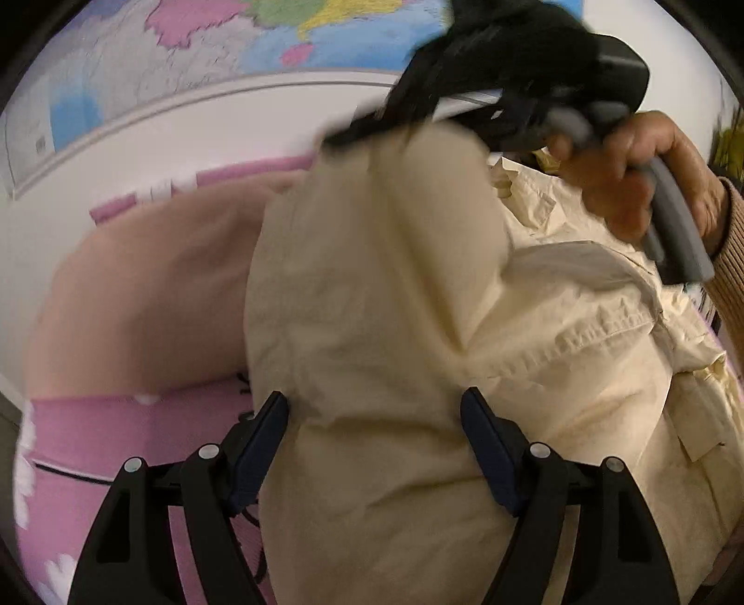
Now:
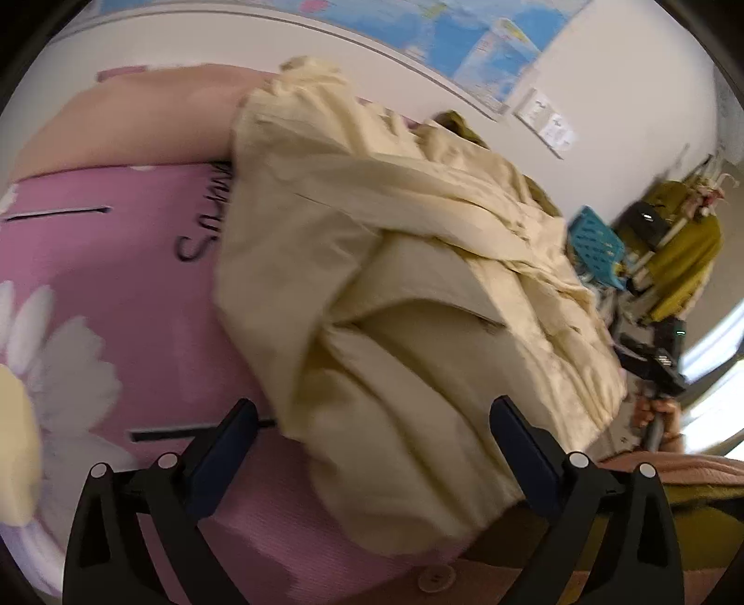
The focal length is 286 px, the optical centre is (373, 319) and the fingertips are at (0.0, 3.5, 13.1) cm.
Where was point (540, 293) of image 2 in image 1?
[690, 406]
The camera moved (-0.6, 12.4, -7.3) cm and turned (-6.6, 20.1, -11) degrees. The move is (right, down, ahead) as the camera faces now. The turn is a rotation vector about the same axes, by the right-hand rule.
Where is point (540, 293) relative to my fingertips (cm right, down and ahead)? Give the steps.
Same point in image 1: (690, 406)
Lens distortion: too large to triangulate
Estimated depth ≈ 28.6 cm
Right of the camera ≈ 19.2 cm
Down from the camera ≈ -2.9 cm
From the fingertips = (right, down, depth) − fingertips = (19.2, -2.9, 28.6) − (0.0, 3.5, 13.1) = (19.2, -6.4, 15.5) cm
Between the fingers? no
